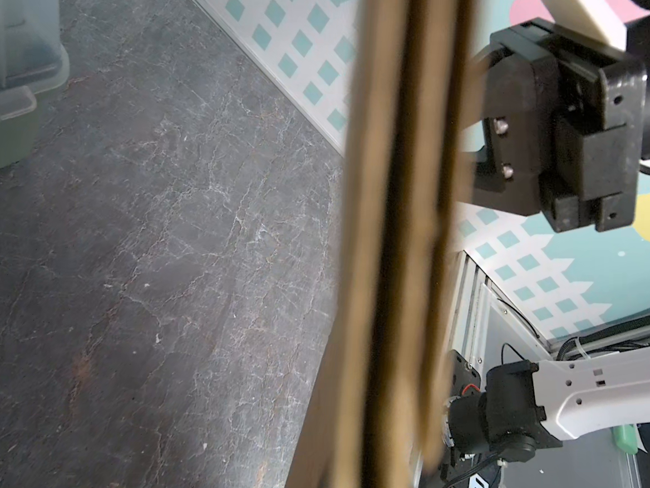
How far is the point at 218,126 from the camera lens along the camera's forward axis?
1.625 ft

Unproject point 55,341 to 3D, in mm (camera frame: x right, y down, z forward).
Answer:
(-204, 68, 315)

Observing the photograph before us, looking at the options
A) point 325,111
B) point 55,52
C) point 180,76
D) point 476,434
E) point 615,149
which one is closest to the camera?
point 615,149

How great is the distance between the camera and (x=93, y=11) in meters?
0.46

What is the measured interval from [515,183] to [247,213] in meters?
0.35

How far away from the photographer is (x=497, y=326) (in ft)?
2.20

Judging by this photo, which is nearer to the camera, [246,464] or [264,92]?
[246,464]

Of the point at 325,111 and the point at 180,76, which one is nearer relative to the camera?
the point at 180,76

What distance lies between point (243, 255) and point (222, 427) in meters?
0.16

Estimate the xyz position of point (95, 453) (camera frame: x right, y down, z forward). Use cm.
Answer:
(-16.5, 14.1, 30.1)

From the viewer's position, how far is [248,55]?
58.3 centimetres

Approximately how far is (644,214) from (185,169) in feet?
2.16

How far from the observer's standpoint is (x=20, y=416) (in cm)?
28.8

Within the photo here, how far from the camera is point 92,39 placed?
44.3 cm

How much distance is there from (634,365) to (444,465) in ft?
0.79

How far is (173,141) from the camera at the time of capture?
448 millimetres

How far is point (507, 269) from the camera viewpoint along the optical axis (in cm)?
69.3

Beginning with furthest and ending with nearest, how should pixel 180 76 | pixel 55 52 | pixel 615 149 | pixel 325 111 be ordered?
pixel 325 111 → pixel 180 76 → pixel 55 52 → pixel 615 149

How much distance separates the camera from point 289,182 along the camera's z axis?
525 millimetres

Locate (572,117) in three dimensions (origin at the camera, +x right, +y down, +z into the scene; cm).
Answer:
(10.3, -4.9, 14.2)

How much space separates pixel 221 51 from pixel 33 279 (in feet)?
1.25

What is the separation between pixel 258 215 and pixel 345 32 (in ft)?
1.05

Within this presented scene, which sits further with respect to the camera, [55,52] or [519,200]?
[55,52]
